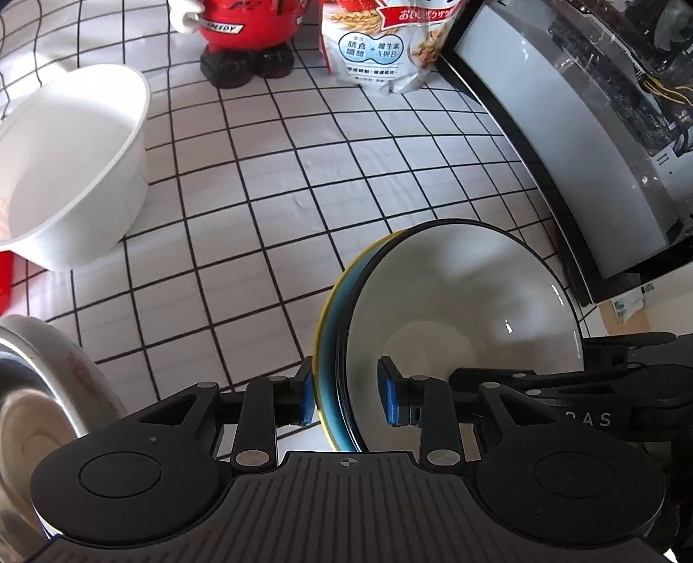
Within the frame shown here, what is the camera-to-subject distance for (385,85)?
279 millimetres

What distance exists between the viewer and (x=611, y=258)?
23.3 centimetres

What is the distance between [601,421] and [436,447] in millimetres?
87

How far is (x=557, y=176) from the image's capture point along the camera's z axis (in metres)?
0.27

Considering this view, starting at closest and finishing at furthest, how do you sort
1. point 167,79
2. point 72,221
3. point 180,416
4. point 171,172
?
point 180,416 < point 72,221 < point 171,172 < point 167,79

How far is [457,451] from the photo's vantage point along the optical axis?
6.2 centimetres

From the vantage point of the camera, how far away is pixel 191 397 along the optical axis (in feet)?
0.27

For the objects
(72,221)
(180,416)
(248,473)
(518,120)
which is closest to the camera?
(248,473)

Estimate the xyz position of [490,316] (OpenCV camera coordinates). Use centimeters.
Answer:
(8.5, 1.8, 18.0)

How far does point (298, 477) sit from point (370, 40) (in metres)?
0.30

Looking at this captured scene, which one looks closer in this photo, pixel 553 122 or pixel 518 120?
pixel 553 122

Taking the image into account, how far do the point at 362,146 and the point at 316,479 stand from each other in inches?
10.44

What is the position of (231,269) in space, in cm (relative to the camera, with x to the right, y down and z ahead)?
(-7.6, -1.1, 20.2)

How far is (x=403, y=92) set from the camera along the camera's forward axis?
0.31 metres

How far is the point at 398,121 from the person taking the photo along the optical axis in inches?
11.40

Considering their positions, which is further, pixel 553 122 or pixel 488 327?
pixel 553 122

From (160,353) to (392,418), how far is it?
0.15 metres

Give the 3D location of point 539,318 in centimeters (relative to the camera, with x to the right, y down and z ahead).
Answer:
(11.0, 1.8, 16.3)

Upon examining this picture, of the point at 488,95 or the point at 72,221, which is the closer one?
the point at 72,221

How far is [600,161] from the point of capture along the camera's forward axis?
21.7 cm

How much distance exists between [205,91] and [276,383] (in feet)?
0.92

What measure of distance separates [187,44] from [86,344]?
0.29 meters

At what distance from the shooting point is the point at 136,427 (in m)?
0.06
